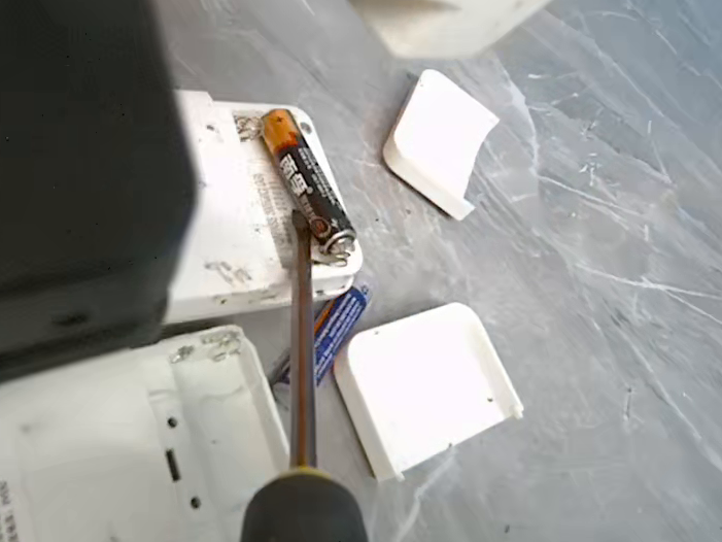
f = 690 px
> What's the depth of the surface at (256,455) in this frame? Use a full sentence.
In this image, the depth of the surface at (256,455) is roughly 169 millimeters.
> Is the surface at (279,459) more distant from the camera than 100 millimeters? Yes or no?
Yes
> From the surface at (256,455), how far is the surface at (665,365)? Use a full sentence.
A straight line from the surface at (256,455) to the surface at (665,365) would be 190 millimeters long.
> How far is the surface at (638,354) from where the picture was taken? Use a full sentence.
The camera is separated from the surface at (638,354) by 284 millimeters.
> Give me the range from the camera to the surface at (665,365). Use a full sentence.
From the viewpoint of this photo, the surface at (665,365) is 292 millimeters away.
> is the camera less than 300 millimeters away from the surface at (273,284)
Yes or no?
Yes
